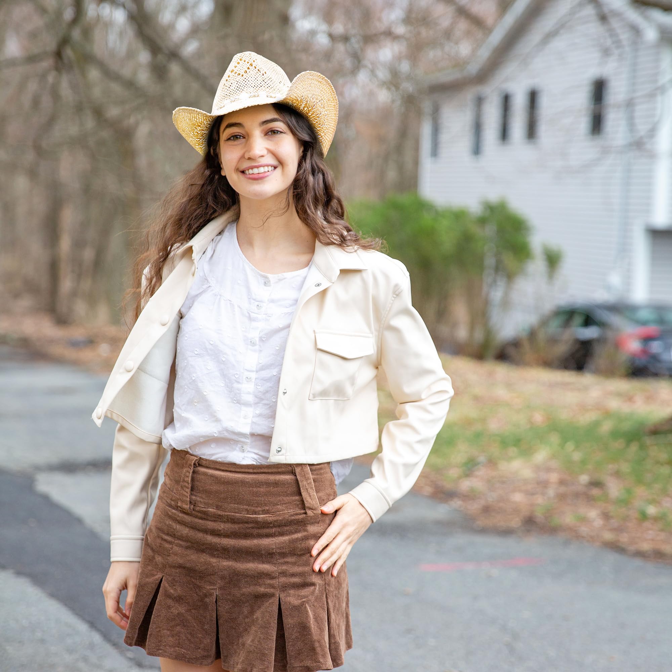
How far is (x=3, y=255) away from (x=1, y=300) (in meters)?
3.67

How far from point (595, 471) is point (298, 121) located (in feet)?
16.4

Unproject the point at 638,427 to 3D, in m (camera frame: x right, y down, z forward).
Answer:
(2.56, 0.77, 7.15)

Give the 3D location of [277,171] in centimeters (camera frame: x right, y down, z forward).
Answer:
(-15, -42, 217)

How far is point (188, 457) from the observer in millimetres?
2107

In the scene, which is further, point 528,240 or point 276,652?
point 528,240

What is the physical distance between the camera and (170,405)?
2.30m

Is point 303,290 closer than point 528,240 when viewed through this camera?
Yes

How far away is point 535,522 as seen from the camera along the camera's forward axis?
581 cm

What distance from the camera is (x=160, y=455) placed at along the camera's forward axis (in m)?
2.34

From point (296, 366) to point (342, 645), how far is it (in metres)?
0.74

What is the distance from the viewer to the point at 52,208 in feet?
64.2

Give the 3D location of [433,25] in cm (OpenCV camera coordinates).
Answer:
(119, -380, 1035)

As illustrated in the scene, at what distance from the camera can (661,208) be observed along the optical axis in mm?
16781

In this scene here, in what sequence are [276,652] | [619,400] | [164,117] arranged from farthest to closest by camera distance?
[164,117] > [619,400] > [276,652]

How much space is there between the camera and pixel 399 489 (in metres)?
2.16

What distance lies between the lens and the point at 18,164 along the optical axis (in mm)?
15445

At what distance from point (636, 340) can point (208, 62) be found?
7350 mm

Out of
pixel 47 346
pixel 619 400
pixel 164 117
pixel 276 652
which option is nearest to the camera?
pixel 276 652

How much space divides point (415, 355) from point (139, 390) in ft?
2.38

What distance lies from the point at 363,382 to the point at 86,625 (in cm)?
223

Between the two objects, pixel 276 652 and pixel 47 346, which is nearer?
pixel 276 652

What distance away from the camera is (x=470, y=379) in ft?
35.6
